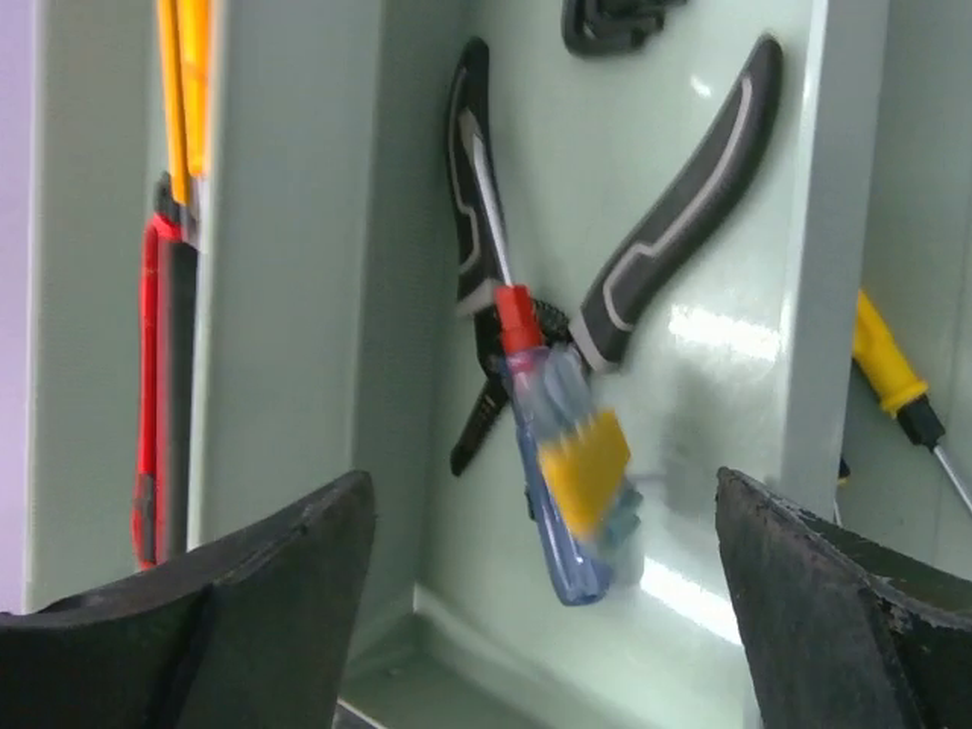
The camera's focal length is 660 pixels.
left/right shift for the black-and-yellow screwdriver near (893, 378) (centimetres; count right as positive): +13.0
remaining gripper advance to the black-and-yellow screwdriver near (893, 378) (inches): 3.4
